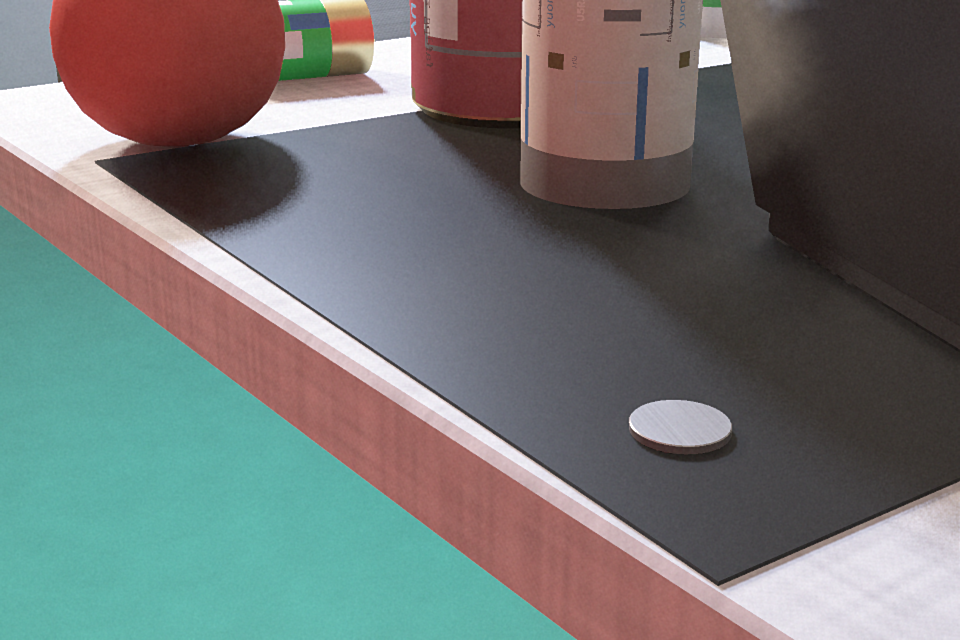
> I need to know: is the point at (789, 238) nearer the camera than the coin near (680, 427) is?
No.
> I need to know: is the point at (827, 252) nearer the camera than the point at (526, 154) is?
Yes.
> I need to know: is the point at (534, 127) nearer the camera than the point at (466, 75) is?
Yes.
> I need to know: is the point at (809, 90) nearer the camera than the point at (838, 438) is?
No.
